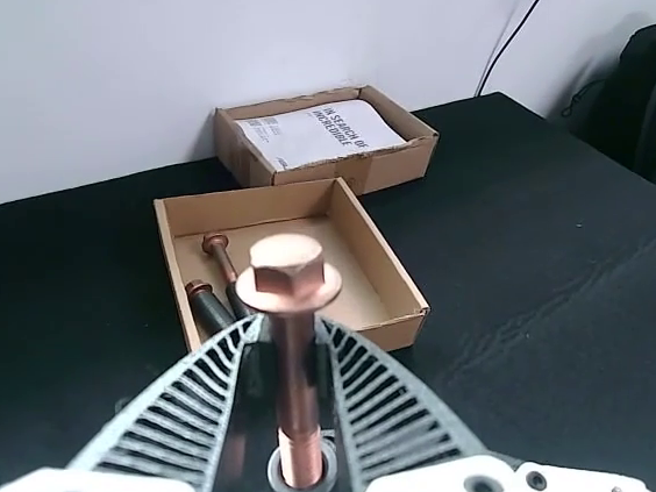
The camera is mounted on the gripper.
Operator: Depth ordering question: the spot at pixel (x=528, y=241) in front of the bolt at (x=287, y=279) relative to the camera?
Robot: No
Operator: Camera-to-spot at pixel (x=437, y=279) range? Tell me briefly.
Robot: 17.4 in, roughly.
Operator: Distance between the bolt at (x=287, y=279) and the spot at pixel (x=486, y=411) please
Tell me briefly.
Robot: Close to 11.5 in.
